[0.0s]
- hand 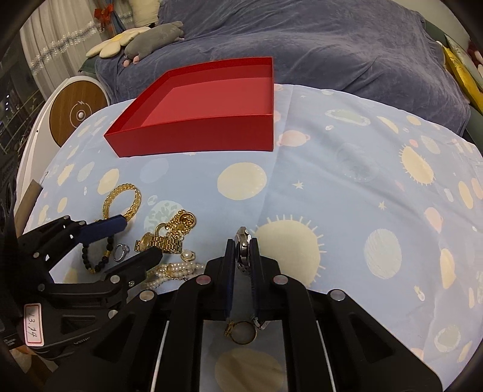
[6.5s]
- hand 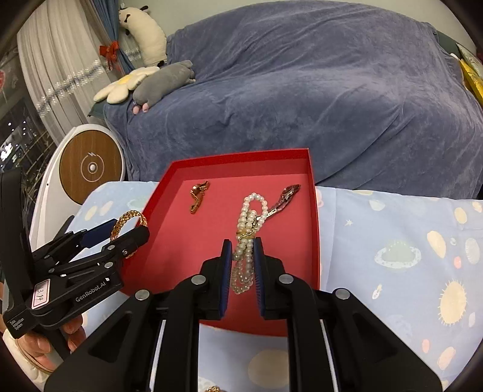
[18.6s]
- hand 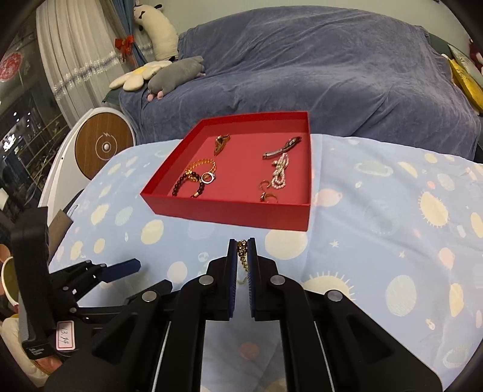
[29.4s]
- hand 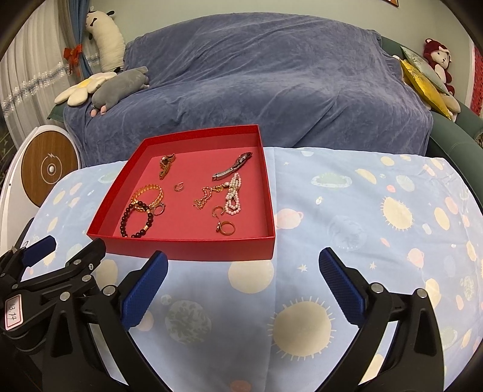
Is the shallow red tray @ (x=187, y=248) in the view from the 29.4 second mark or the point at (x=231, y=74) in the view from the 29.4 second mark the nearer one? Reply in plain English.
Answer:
Should be the shallow red tray @ (x=187, y=248) in the view from the 29.4 second mark.
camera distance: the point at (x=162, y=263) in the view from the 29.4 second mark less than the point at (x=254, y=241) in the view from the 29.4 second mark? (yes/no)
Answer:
yes
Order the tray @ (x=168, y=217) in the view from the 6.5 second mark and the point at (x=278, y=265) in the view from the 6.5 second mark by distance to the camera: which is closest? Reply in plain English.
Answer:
The point at (x=278, y=265) in the view from the 6.5 second mark, by the look of it.
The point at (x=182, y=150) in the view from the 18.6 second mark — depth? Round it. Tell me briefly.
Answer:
Maybe 14 inches.
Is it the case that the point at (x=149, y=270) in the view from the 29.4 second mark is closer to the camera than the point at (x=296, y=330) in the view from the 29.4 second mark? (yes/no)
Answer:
yes
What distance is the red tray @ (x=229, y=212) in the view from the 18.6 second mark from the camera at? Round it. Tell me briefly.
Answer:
Approximately 9 inches.
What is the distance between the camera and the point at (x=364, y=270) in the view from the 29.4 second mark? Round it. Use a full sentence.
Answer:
The camera is 7 inches from the point at (x=364, y=270) in the view from the 29.4 second mark.
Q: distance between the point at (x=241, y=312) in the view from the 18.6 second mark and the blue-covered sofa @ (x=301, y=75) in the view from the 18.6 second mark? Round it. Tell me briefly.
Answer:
Just about 35 inches.
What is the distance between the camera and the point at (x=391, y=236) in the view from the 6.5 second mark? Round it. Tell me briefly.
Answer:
It's about 7 inches away.
